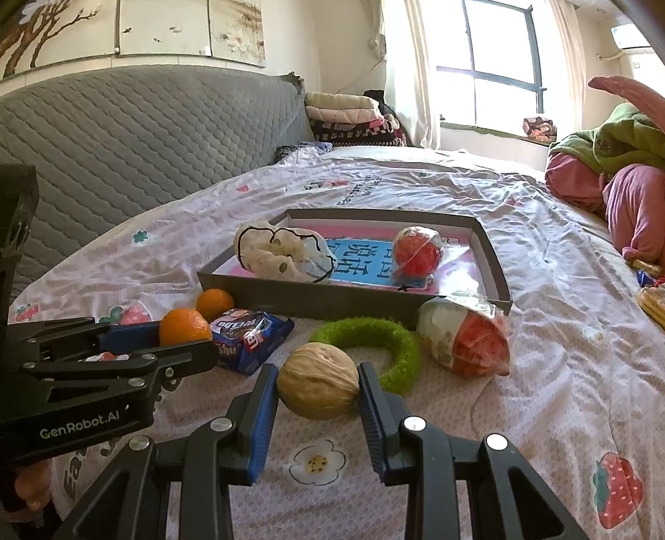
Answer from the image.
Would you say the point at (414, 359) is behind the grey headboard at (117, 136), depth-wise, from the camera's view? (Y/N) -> N
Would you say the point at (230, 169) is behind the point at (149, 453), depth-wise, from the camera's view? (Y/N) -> Y
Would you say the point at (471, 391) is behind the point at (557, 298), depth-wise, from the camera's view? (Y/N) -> N
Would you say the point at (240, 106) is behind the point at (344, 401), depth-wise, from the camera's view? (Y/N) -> Y
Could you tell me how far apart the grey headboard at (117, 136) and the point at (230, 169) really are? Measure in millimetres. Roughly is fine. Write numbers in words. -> five hundred thirty-six millimetres
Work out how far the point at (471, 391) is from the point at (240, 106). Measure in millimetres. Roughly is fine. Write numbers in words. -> one thousand three hundred eighty-five millimetres
